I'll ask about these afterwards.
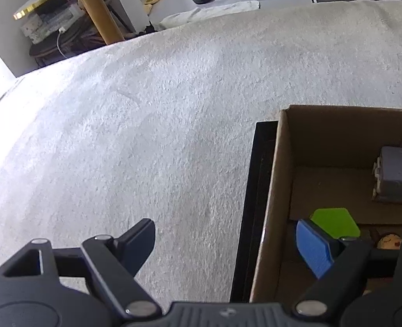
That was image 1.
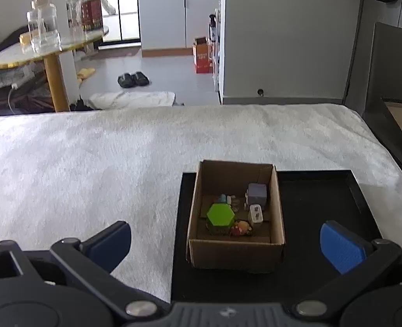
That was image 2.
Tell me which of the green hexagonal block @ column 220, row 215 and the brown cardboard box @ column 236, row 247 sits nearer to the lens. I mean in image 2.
The brown cardboard box
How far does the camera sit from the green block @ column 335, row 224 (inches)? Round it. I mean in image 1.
9 inches
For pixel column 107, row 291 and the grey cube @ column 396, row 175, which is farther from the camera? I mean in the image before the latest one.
The grey cube @ column 396, row 175
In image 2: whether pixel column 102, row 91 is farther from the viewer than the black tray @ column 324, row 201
Yes
